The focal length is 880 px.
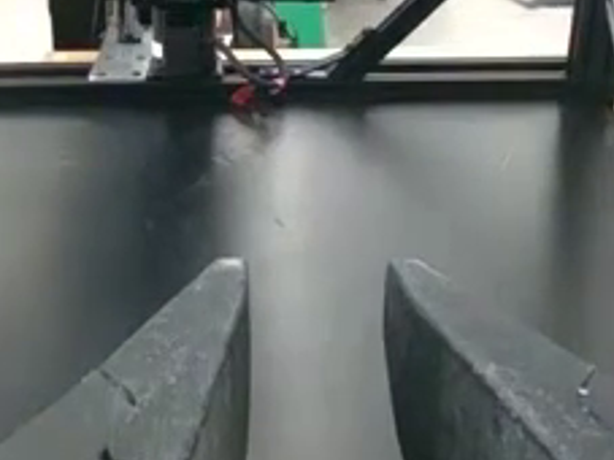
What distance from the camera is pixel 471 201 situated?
0.590 m

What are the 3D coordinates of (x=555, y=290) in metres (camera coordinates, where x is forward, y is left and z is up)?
(0.494, -0.134, -0.032)

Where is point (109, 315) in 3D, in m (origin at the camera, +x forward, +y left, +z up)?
(0.451, 0.103, -0.043)

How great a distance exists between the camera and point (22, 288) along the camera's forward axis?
0.472m

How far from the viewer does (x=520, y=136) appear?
2.307 feet

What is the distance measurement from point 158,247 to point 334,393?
16.4 cm

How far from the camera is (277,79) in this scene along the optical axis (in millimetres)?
764

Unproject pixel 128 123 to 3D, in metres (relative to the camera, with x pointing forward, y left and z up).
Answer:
(0.700, 0.146, 0.087)

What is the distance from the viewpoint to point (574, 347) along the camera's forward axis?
44.7cm

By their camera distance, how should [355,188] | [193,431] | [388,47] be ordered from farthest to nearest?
1. [388,47]
2. [355,188]
3. [193,431]

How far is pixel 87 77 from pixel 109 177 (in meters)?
0.222

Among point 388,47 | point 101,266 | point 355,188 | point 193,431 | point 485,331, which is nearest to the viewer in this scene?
point 193,431

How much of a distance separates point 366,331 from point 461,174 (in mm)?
218

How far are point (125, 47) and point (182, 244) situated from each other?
37.4cm

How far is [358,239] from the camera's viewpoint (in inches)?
21.11

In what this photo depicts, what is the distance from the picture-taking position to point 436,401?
3.49 inches

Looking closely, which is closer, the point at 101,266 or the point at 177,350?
the point at 177,350

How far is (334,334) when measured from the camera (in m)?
0.446

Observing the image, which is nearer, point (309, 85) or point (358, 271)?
point (358, 271)

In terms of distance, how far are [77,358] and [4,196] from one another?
19.8 cm

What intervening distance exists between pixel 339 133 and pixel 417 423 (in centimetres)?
60.9

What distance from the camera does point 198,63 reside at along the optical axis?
75.6 cm

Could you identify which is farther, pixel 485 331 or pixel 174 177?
pixel 174 177
